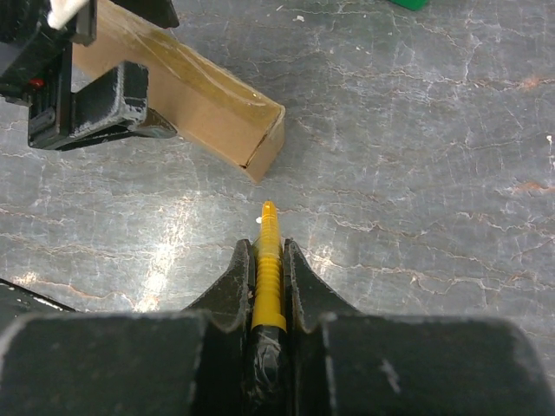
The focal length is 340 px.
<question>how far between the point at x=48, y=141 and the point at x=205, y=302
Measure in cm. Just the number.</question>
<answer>13.5</answer>
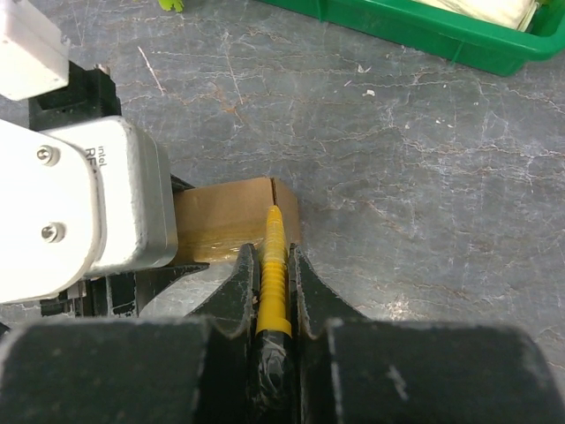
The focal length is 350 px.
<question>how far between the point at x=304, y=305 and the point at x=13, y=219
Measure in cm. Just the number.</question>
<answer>7.6</answer>
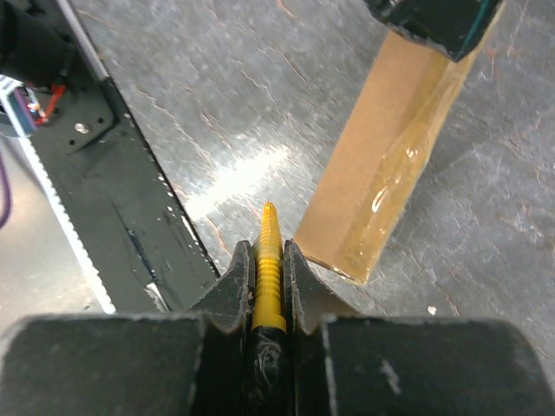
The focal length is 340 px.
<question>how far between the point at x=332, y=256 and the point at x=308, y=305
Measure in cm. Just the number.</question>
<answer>12.7</answer>
